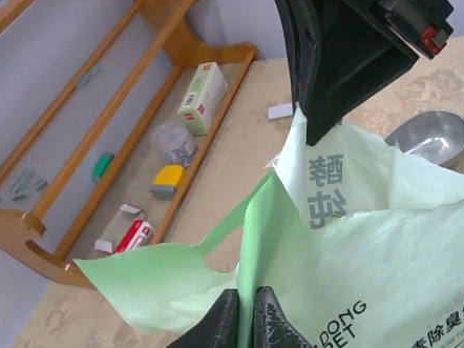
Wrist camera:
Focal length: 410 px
From the jaws, the light green printed bag at (x=374, y=267) is off to the right as seen in the photo.
To come in line with the gripper, the metal scoop at (x=437, y=136) has to travel across the image to the left.
the on-screen vertical direction for getting the light green printed bag at (x=374, y=267) to the metal scoop at (x=437, y=136) is up
The depth of the light green printed bag at (x=374, y=267) relative to the metal scoop at (x=437, y=136), from the camera's perspective: closer.
